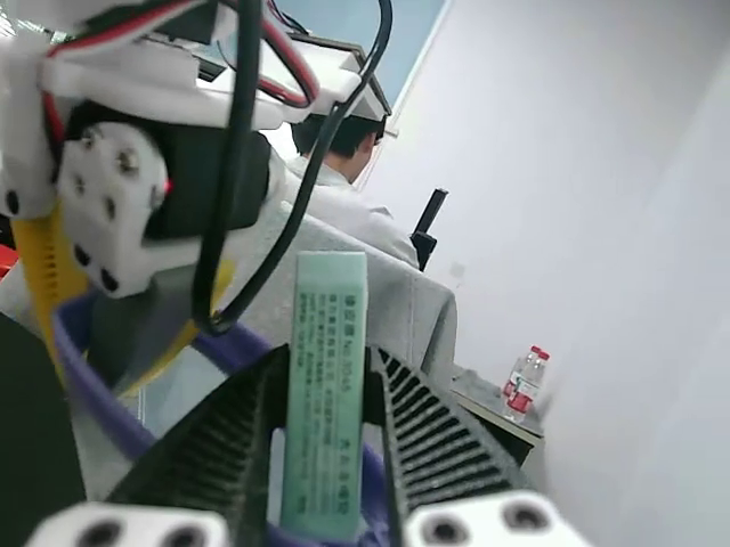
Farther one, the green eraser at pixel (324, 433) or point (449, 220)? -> Point (449, 220)
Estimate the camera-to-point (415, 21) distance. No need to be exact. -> 2.3 m
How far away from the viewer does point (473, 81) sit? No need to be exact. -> 2.2 m
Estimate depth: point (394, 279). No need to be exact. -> 0.6 m
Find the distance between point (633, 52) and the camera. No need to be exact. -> 2.1 m
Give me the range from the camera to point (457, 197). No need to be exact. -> 2.1 m
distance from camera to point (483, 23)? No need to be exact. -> 2.2 m
